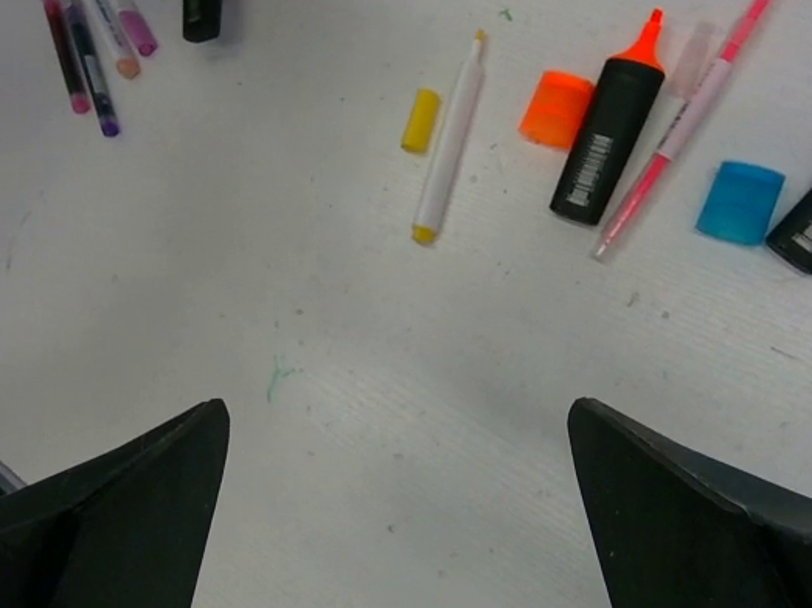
Question: From the viewpoint of someone facing the lens, which side is the white pen at 449,140 on when compared to the loose blue cap at 741,202, right or left?
Answer: right

Question: If a laser pointer held at the loose blue cap at 741,202 put its dot on the loose yellow cap at 421,120, in which direction across the image was it shining, left or right?
Answer: left

Question: Were this image turned on its side counterclockwise, would the thin pink pen at 679,123 be shown below or above the loose yellow cap at 421,120?
Answer: above

Question: If a scanner read this picture from top to bottom, which of the loose orange cap at 561,107 or the loose blue cap at 741,202 would get scanned first?
Answer: the loose orange cap

Question: Which side of the uncapped orange-tipped highlighter at 607,137, left or right in the image, would need padding to protect it from a sideways knock against the white pen at 449,140?
Answer: left

